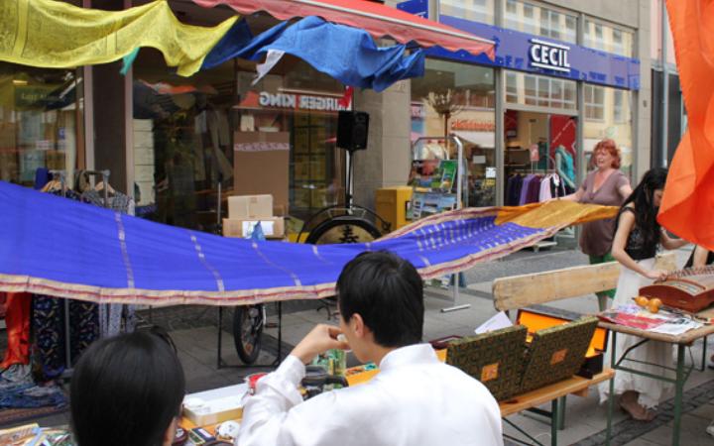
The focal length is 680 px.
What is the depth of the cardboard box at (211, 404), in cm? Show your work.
Opposite edges: (183, 408), (245, 395)
True size ≈ 25.9 cm
Apparent size = √((245 − 183)² + (408 − 395)²) = 63 px
Depth = focal length × true size ÷ apparent size = 680 × 25.9 ÷ 63 = 279.6 cm
